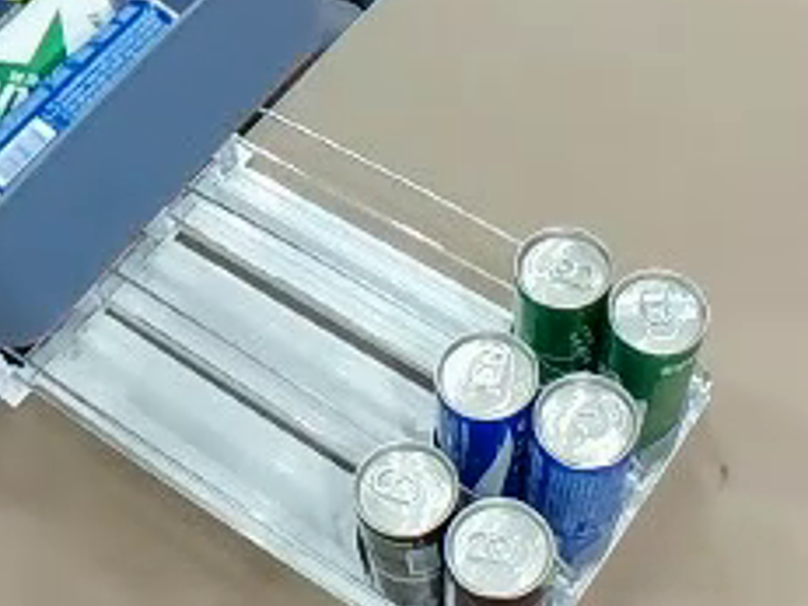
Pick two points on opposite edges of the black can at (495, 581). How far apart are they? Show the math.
Actual size ≈ 4.8 cm
Edges: (449, 581), (550, 581)
Size in pixels = 550 - 449 = 101 px
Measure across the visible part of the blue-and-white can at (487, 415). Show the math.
Actual size ≈ 4.5 cm
Edges: (438, 415), (529, 415)
Size in pixels = 529 - 438 = 91 px
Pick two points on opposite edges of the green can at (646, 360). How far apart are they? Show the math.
Actual size ≈ 4.7 cm
Edges: (606, 358), (697, 363)
Size in pixels = √((697 - 606)² + (363 - 358)²) = 91 px
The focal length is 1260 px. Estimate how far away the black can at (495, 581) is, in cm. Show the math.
Distance = focal length · actual size / size in pixels = 1260 · 4.8 / 101 = 59.9 cm
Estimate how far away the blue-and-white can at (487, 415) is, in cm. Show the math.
Distance = focal length · actual size / size in pixels = 1260 · 4.5 / 91 = 62.3 cm
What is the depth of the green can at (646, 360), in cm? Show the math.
Distance = focal length · actual size / size in pixels = 1260 · 4.7 / 91 = 65.1 cm
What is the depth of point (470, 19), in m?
0.935
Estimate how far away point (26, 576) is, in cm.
72.9
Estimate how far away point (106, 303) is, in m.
0.820
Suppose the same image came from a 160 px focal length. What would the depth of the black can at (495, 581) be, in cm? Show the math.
Distance = focal length · actual size / size in pixels = 160 · 4.8 / 101 = 7.6 cm
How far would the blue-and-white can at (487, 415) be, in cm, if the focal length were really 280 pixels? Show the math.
Distance = focal length · actual size / size in pixels = 280 · 4.5 / 91 = 13.8 cm
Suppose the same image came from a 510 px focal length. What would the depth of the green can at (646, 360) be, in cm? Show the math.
Distance = focal length · actual size / size in pixels = 510 · 4.7 / 91 = 26.3 cm
